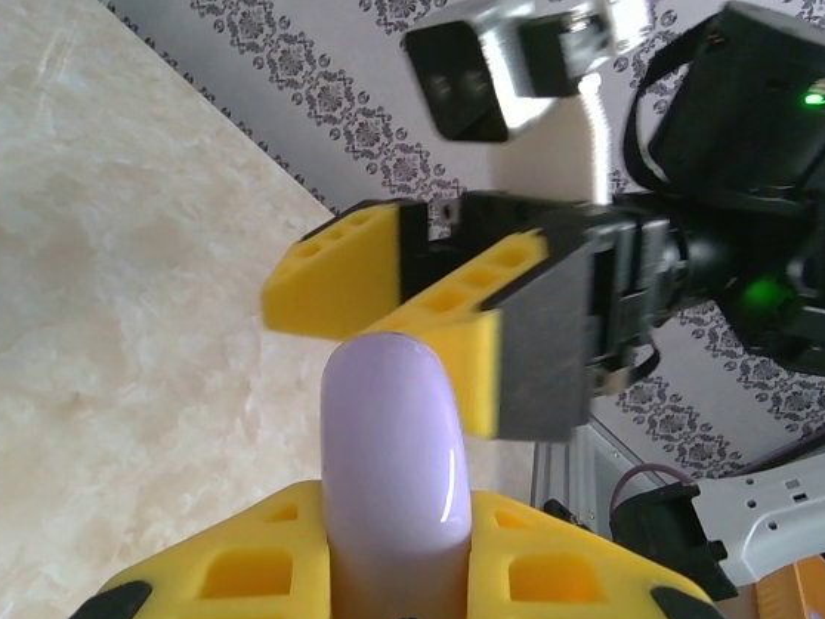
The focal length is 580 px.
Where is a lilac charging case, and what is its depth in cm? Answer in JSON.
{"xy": [391, 469], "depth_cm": 7.2}
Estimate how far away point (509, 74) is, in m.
0.176
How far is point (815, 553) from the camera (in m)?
0.392
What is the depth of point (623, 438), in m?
0.781
